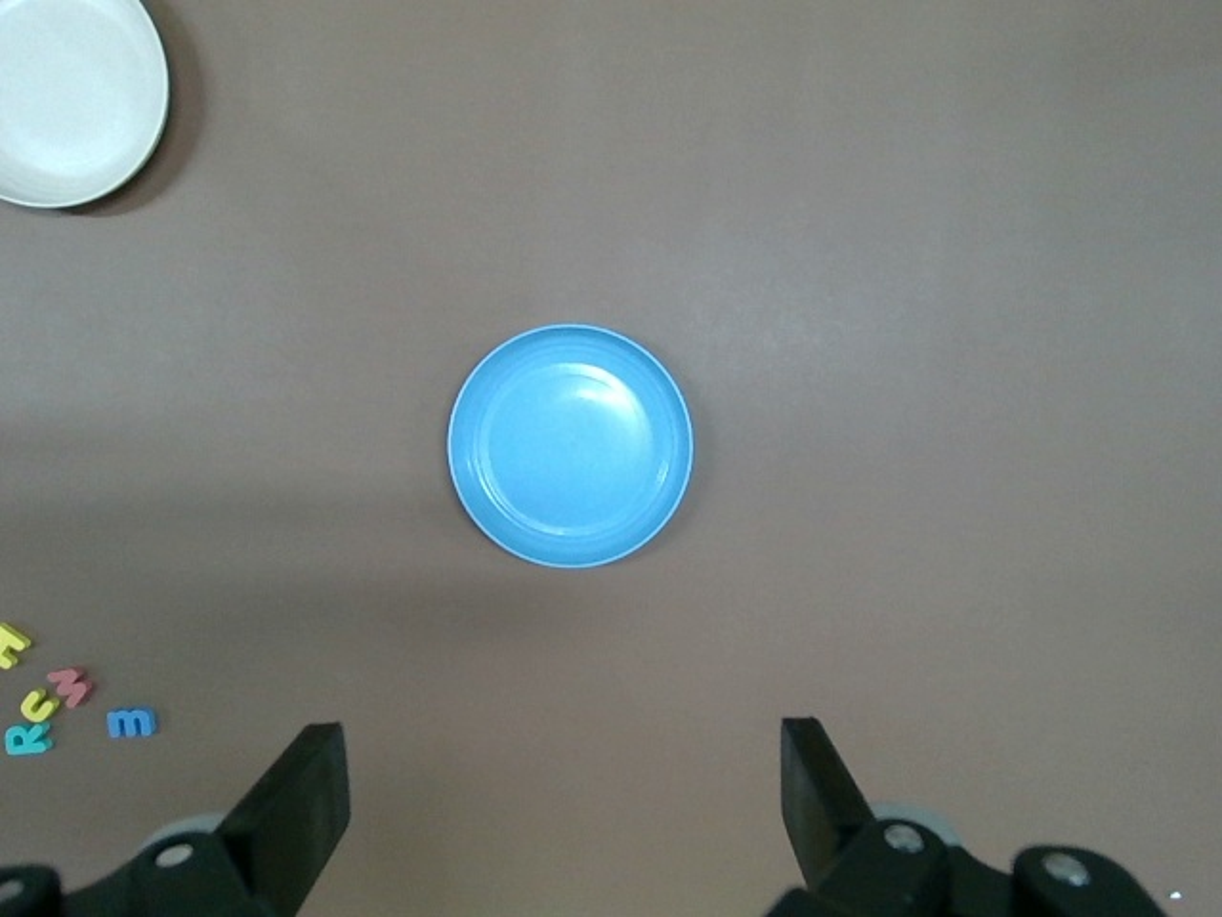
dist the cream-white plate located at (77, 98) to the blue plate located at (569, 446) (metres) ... 0.489
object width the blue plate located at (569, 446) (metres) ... 0.199
